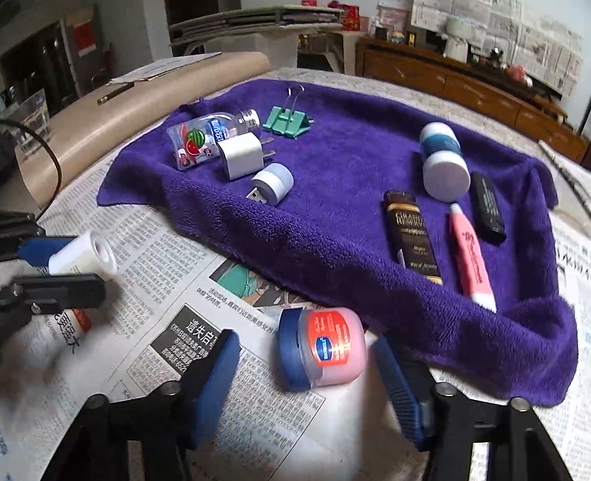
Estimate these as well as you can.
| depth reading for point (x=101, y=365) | 11.1 cm |
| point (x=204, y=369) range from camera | 8.0 cm |
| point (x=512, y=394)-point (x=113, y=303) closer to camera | point (x=512, y=394) |
